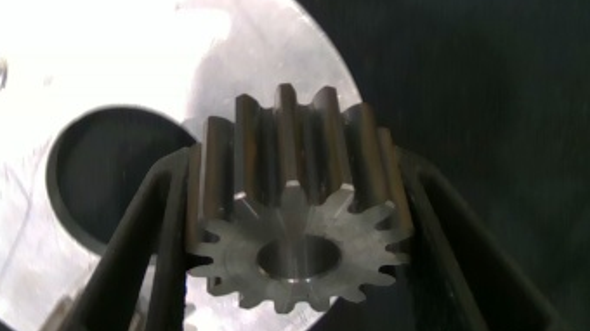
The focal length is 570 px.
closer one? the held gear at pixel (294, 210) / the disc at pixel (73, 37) The held gear
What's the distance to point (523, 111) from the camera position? 15.8 centimeters
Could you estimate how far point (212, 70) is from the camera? 15.0 centimeters
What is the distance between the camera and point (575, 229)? 17.0 centimeters
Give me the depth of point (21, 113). 15.3 centimeters
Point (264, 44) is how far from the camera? 14.7 centimeters
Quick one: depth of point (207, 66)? 14.9 centimeters
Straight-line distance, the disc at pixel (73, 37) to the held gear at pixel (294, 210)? 8.8 centimeters
